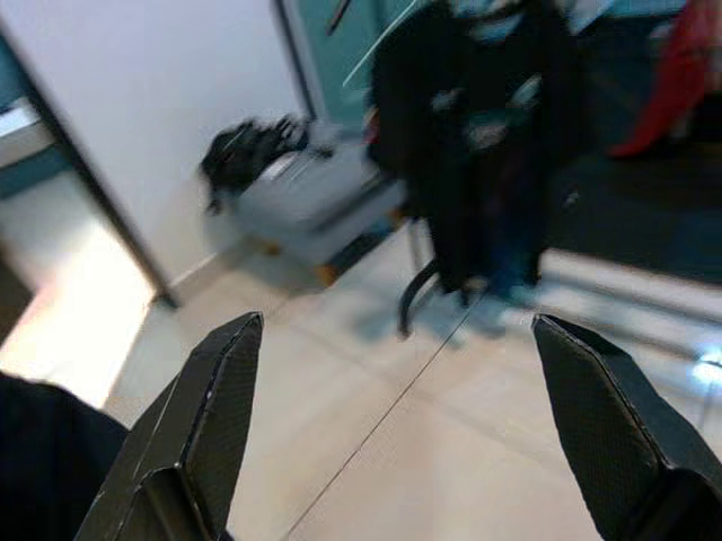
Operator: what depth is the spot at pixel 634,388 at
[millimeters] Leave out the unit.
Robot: 79
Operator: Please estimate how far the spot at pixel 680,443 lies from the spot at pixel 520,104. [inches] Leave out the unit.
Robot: 34.5
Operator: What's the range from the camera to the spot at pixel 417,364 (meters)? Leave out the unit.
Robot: 1.092
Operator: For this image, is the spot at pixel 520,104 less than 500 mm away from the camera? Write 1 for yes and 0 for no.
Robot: 0
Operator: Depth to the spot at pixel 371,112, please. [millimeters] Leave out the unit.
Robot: 829
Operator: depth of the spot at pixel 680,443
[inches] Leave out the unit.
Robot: 2.7
